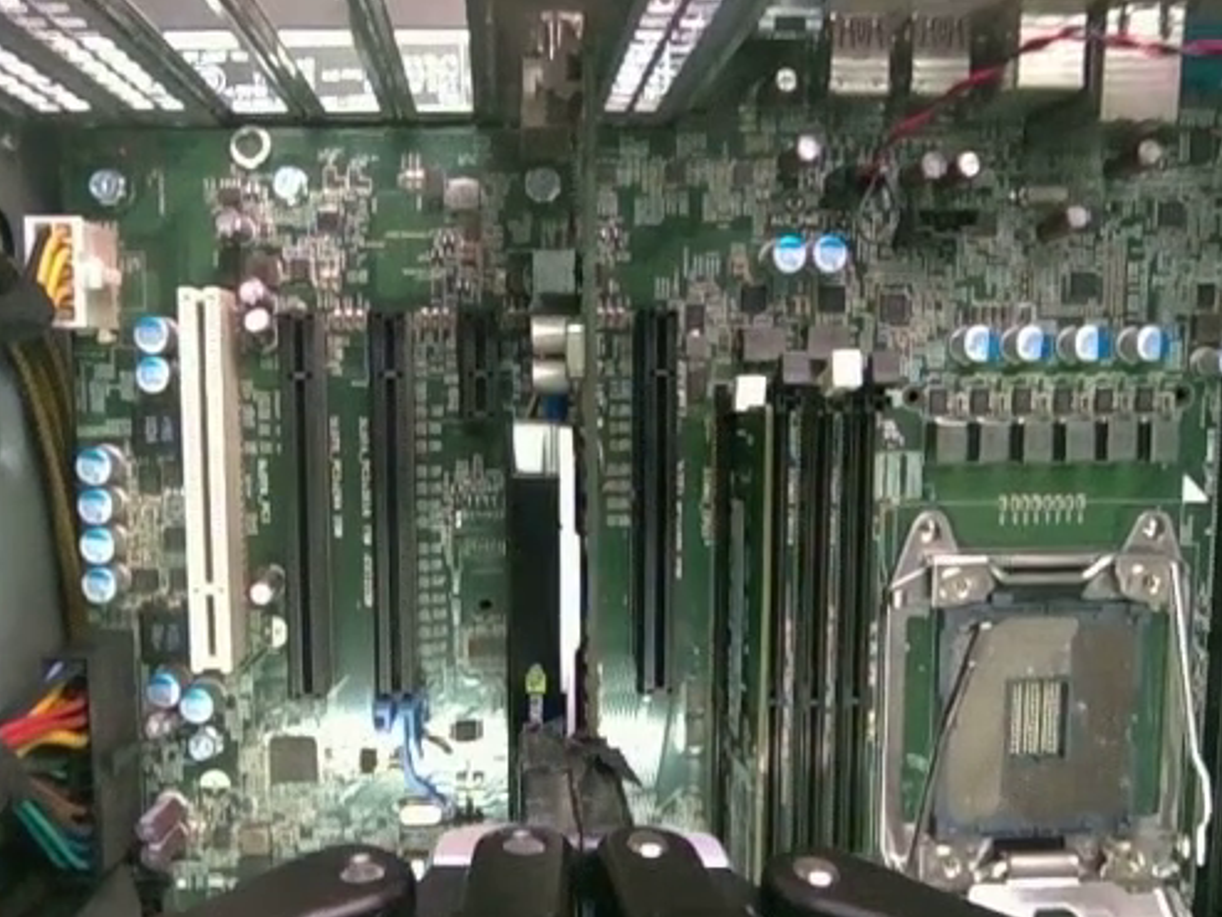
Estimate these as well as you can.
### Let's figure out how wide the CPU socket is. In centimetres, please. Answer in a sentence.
My estimate is 7.7 cm.

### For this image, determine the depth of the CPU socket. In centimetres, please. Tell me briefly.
23.8 cm, roughly.

